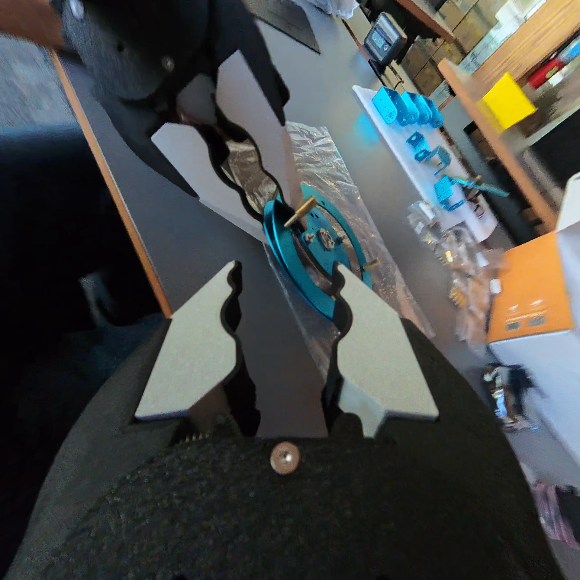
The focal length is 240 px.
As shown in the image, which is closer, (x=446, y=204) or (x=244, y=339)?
(x=244, y=339)

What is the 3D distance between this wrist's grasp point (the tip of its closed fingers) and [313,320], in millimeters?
79

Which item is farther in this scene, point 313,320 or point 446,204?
point 446,204

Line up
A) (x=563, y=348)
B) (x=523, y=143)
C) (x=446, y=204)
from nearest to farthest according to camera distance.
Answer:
1. (x=563, y=348)
2. (x=446, y=204)
3. (x=523, y=143)

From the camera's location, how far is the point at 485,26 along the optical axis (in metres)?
2.91

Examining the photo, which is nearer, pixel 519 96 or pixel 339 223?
pixel 339 223

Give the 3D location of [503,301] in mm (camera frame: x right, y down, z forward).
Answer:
(343, 18, 392)

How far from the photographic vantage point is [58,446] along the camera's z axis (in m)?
0.21

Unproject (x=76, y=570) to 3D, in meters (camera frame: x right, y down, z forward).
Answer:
(-0.032, 0.043, 0.037)

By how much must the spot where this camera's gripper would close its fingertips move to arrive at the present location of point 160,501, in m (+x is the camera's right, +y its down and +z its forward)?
(-0.022, 0.053, -0.109)

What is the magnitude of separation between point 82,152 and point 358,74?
0.52 metres

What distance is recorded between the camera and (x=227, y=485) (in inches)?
1.80

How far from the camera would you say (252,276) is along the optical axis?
20.2 cm

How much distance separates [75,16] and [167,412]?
18.4 cm

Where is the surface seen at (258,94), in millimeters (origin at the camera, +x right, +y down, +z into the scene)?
(-17, -108, 135)

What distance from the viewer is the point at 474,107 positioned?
1.01 metres

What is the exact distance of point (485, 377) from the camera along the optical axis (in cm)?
30.1

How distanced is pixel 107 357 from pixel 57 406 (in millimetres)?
56

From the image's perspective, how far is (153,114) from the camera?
0.14 metres

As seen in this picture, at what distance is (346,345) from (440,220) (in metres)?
0.44

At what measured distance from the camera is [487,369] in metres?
0.31

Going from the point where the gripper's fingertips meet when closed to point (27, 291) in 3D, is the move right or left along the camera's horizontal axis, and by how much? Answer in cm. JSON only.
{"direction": "left", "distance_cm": 31.3}

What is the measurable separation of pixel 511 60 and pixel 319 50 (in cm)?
240.6

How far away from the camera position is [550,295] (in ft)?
1.10

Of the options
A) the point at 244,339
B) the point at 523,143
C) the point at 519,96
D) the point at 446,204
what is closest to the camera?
the point at 244,339

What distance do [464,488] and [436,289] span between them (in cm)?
33.7

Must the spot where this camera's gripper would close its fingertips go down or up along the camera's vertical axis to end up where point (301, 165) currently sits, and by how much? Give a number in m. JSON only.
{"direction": "up", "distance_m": 0.132}
